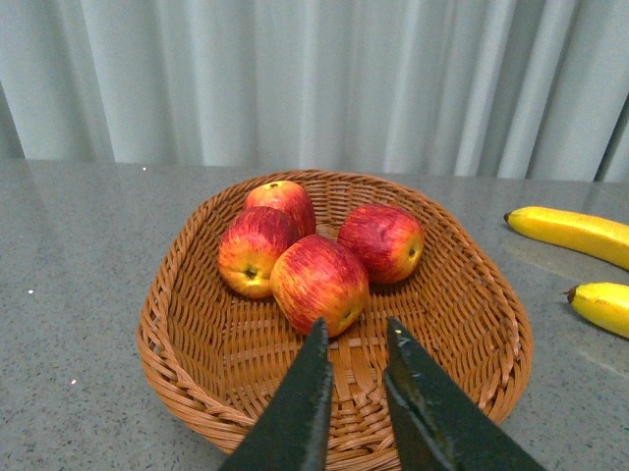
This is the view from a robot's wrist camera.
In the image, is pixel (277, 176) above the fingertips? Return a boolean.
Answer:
True
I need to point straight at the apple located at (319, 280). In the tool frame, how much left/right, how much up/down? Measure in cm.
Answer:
Left by 0.5 centimetres; down by 8.2 centimetres
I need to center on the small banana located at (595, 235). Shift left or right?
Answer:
Right
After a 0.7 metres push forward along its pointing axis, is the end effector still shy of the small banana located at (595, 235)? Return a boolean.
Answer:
False
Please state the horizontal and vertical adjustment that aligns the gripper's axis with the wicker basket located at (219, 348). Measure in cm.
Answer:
Left by 7.7 centimetres; down by 13.9 centimetres
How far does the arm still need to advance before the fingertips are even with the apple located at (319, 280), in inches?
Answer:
5.3 inches
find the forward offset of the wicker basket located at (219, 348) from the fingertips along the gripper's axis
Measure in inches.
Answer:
5.1 inches
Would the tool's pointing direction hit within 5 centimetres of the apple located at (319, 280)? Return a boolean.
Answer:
False
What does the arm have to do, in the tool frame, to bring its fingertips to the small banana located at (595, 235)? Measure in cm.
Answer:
Right by 29.5 centimetres; down by 13.5 centimetres; forward by 28.9 centimetres
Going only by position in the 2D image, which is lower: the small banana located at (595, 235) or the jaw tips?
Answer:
The jaw tips
